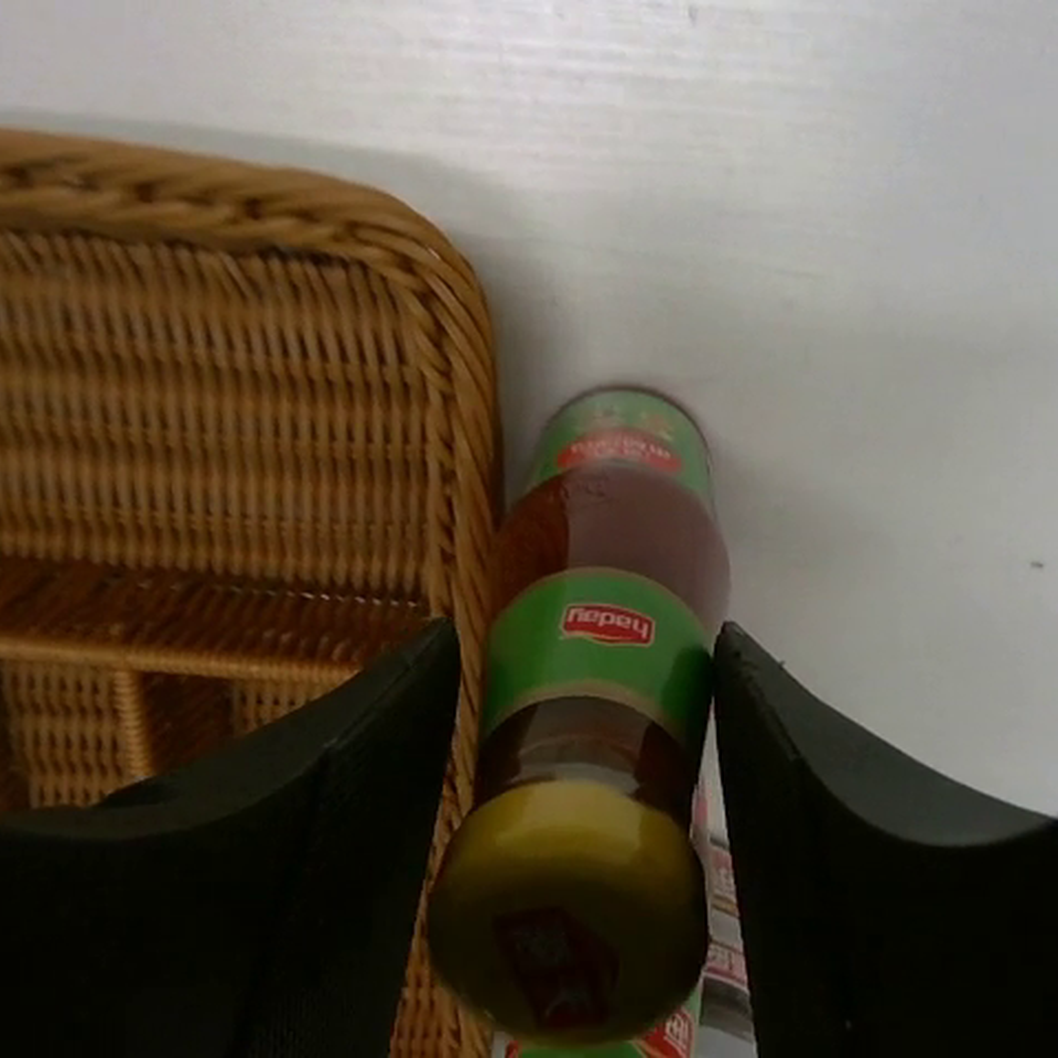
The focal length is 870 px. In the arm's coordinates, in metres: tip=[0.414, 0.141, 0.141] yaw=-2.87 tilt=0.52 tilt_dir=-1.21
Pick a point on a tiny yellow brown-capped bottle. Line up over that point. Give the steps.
Tiny yellow brown-capped bottle: at (567, 904)
Spot straight below the gripper: (583, 638)
Error right in the picture ≈ 0.003 m
Error up in the picture ≈ -0.006 m
Picture right, in the arm's axes = (cos(yaw), sin(yaw)) = (cos(-2.87), sin(-2.87)) = (-0.963, -0.268)
Picture up, in the arm's axes = (-sin(yaw), cos(yaw)) = (0.268, -0.963)
Move = error right · picture right + error up · picture up = 0.003 · (-0.963, -0.268) + (-0.006) · (0.268, -0.963) = (-0.004, 0.005) m
Goal = tip + move = (0.414, 0.141) + (-0.004, 0.005) = (0.410, 0.146) m
Length of the move = √((-0.004)² + 0.005²) = 0.006 m
Lined up to begin with (within 0.02 m)? 0.006 < 0.02, so yes
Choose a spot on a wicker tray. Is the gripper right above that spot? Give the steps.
Wicker tray: at (206, 397)
Spot straight below the gripper: (583, 638)
Error right in the picture ≈ -0.127 m
Error up in the picture ≈ 0.014 m
Picture right, in the arm's axes = (cos(yaw), sin(yaw)) = (cos(-2.87), sin(-2.87)) = (-0.963, -0.268)
Picture up, in the arm's axes = (-sin(yaw), cos(yaw)) = (0.268, -0.963)
Move = error right · picture right + error up · picture up = -0.127 · (-0.963, -0.268) + 0.014 · (0.268, -0.963) = (0.126, 0.021) m
Goal = tip + move = (0.414, 0.141) + (0.126, 0.021) = (0.540, 0.162) m
Length of the move = √(0.126² + 0.021²) = 0.128 m
Lined up (within 0.02 m)? 0.128 ≥ 0.02, so no
